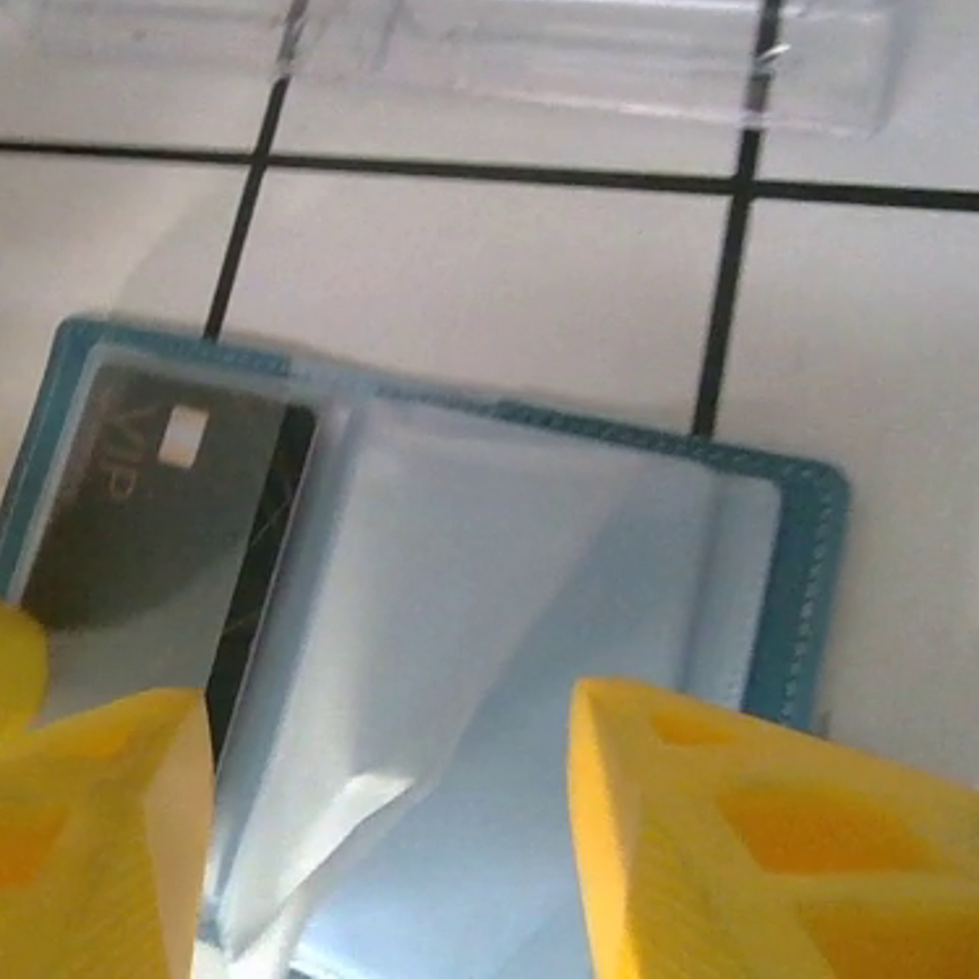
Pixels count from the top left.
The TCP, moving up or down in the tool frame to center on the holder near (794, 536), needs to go 0.023 metres down.
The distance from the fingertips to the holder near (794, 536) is 0.093 metres.
